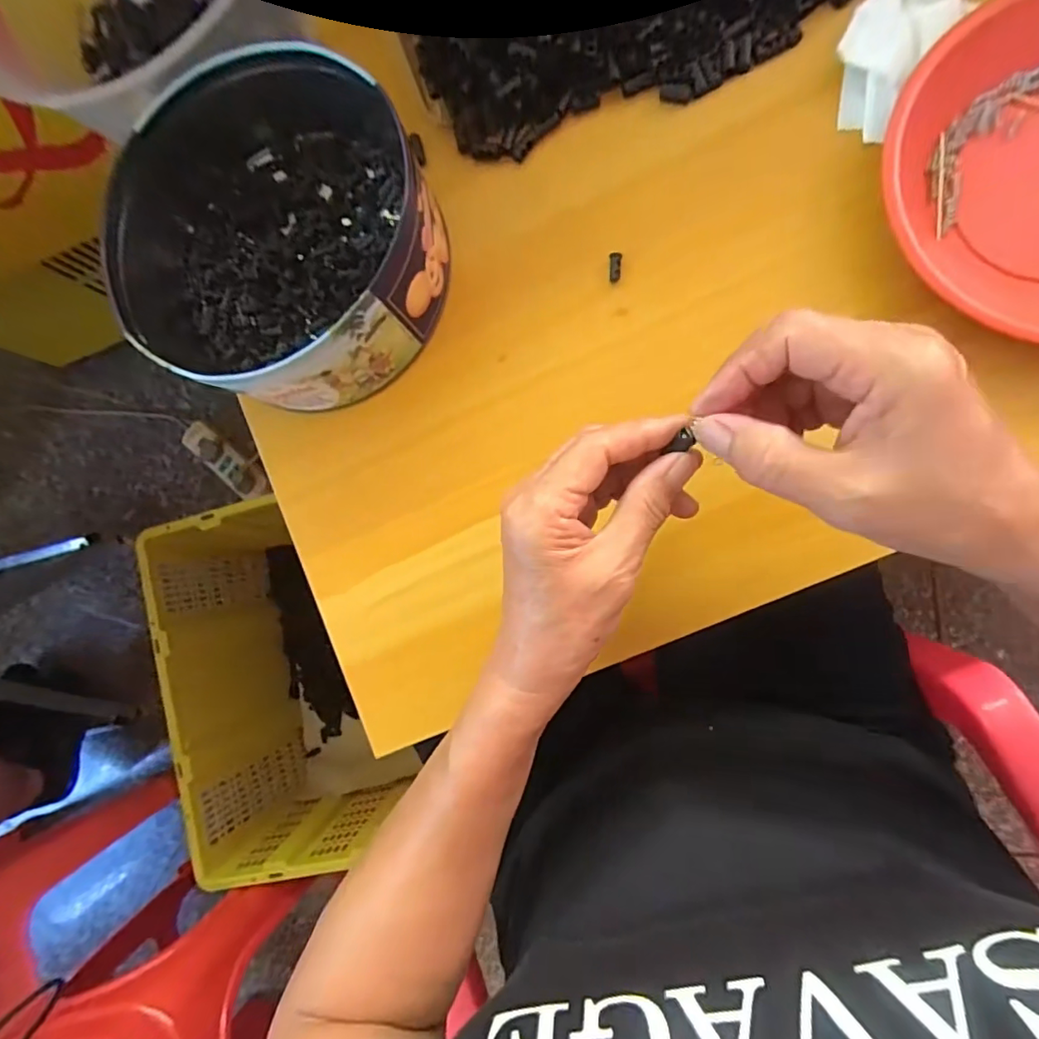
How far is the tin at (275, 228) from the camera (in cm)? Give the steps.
Edges: (275, 41), (275, 407)
True span ~ 23.0 cm
Span in the image = 407 - 41 = 366 px
Focal length ~ 530 px
Depth = focal length * true span / span in the image = 530 * 23.0 / 366 = 33.3 cm
